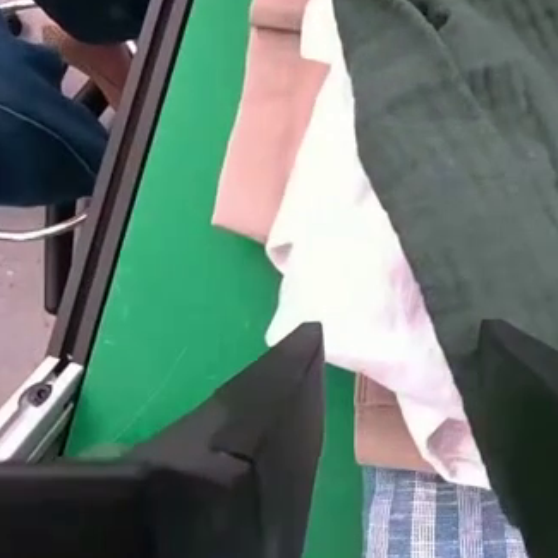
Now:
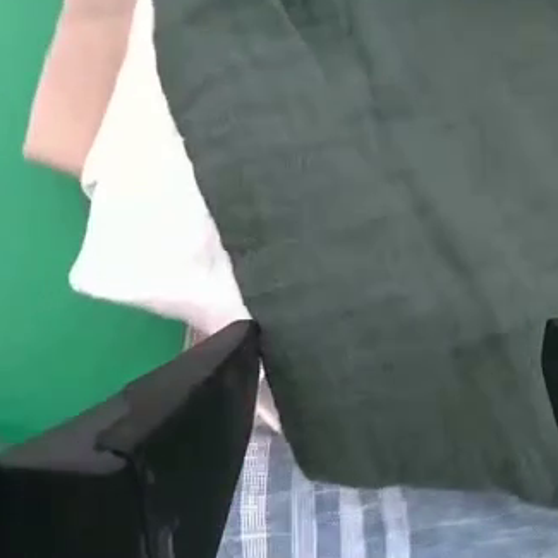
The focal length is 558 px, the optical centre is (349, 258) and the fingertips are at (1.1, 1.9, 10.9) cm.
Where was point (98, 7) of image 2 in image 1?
[273, 89]
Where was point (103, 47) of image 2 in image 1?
[278, 125]
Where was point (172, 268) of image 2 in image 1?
[356, 327]
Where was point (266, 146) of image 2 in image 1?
[466, 218]
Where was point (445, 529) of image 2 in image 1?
out of view
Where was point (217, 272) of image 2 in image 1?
[400, 336]
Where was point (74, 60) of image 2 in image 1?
[255, 139]
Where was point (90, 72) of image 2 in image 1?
[268, 149]
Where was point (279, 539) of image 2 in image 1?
out of view
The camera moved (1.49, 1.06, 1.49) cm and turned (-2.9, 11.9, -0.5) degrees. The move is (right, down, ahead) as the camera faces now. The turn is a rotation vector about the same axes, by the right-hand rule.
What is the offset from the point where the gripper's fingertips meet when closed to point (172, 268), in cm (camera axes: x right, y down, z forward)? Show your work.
Same point in image 1: (356, 327)
Lens distortion: small
Corrected for the turn = (356, 327) rotated by (2.9, -11.9, 0.5) degrees = (238, 299)
Parallax in x = 238 − 172 = 66 px
Pixels from centre = 238 − 349 = -111 px
Depth = (focal length × move right − pixels from centre × move ahead) ÷ parallax = (558 × 1.49 − (-111) × 1.49) ÷ 66 = (831.42 − (-165.39)) ÷ 66 = 996.81 ÷ 66 = 15.1 cm
Right of the camera = (x − centre x) × depth ÷ focal length = (172 − 349) × 15.1 ÷ 558 = -4.8 cm
Down from the camera = (y − centre y) × depth ÷ focal length = (268 − 258) × 15.1 ÷ 558 = 0.3 cm
Offset = (right, down, depth) − fingertips = (-4.8, 0.3, 15.1) − (1.1, 1.9, 10.9) = (-5.9, -1.6, 4.2) cm
Between the fingers? no
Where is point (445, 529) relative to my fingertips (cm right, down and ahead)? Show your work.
Same point in image 1: out of view, so can't triangulate
Depth by eye ≈ 19.2 cm
Right of the camera = (x − centre x) × depth ÷ focal length = (445 − 349) × 19.2 ÷ 558 = 3.3 cm
Down from the camera = (y − centre y) × depth ÷ focal length = (529 − 258) × 19.2 ÷ 558 = 9.3 cm
Offset = (right, down, depth) − fingertips = (3.3, 9.3, 19.2) − (1.1, 1.9, 10.9) = (2.2, 7.4, 8.3) cm
Between the fingers? no
